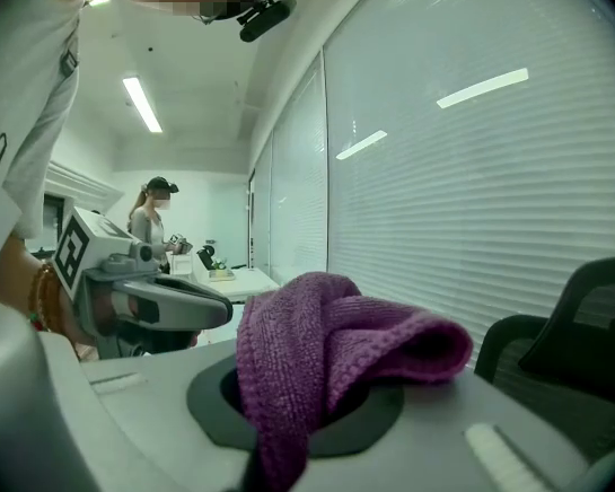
How far into the scene is the point at column 234, row 184, counting from the camera (feet)? Round it. Don't use digits.
Thirteen feet

How far into the scene is the point at column 445, row 177, counting from the camera (feet)? Round it. Don't use digits.
One foot

How far into the scene is the point at column 229, row 165, counting from the camera (feet)? Round it. Don't use digits.
Twelve feet

How far into the scene is the point at column 210, row 165, counting from the camera (feet)? Round it. Don't use digits.
Twelve feet

How far into the scene is the point at column 205, row 234, counting from the camera (feet)? Round it. Don't use digits.
Twelve feet

How far into the scene is the point at column 372, row 280, counting from the camera (feet)? Round it. Don't use digits.
Two feet

Distance from camera to the point at column 418, row 284: does it exceed 3 feet?
No

